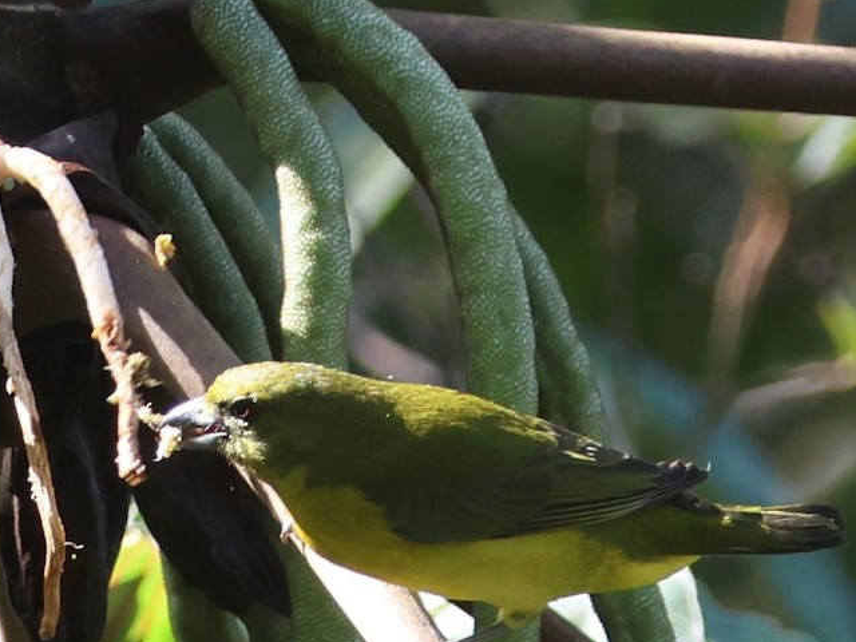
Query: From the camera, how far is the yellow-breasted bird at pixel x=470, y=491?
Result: 0.495 meters.
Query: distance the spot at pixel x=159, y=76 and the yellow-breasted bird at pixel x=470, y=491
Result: 0.106 meters.
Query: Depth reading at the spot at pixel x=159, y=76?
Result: 0.431 meters.
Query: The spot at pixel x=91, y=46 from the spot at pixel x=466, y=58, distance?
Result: 0.056 meters.
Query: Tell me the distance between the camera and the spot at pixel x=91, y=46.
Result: 0.432 meters.
